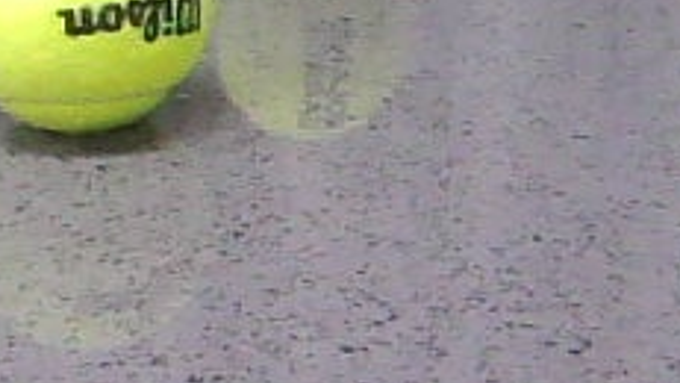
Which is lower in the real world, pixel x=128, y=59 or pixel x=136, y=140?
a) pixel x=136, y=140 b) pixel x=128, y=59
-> a) pixel x=136, y=140
